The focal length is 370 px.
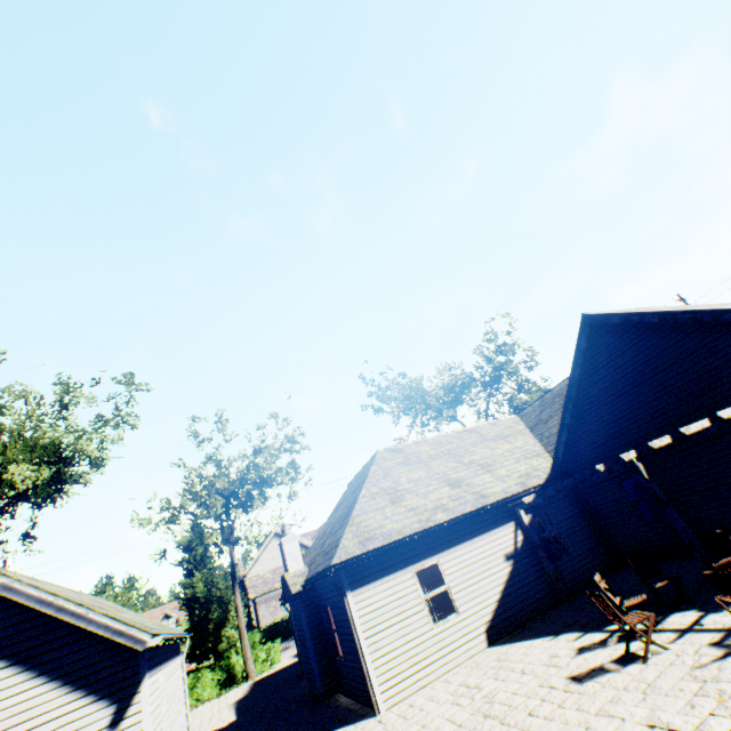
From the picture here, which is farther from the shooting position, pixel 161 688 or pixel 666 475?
pixel 666 475

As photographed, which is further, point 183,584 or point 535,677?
point 183,584

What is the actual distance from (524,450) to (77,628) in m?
16.8

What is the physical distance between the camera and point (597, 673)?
6691 mm

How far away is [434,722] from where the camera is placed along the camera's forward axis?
740 centimetres

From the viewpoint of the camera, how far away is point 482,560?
11883 mm

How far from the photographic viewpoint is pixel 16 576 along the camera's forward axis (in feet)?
26.3

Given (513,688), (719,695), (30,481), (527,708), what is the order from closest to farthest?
(719,695) < (527,708) < (513,688) < (30,481)

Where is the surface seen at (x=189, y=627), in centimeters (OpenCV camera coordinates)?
(-1806, 2683, 3741)

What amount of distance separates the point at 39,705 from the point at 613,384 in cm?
1732

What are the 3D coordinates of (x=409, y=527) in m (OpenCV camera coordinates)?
(1.41, 5.18, 11.72)

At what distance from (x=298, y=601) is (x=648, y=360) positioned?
1444 cm

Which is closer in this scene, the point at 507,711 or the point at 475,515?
the point at 507,711

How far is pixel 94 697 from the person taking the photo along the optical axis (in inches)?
301

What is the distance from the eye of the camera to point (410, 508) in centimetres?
1282

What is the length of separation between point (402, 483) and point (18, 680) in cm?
1139

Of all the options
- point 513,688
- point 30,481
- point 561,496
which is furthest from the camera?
point 30,481

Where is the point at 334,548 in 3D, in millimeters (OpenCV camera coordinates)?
(-993, 5795, 11555)

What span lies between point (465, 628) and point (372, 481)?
19.6ft

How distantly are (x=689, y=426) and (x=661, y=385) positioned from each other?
363cm

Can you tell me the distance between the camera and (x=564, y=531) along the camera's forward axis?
1345cm

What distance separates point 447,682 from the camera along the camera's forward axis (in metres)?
9.16

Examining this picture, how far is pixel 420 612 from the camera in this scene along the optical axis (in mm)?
10453
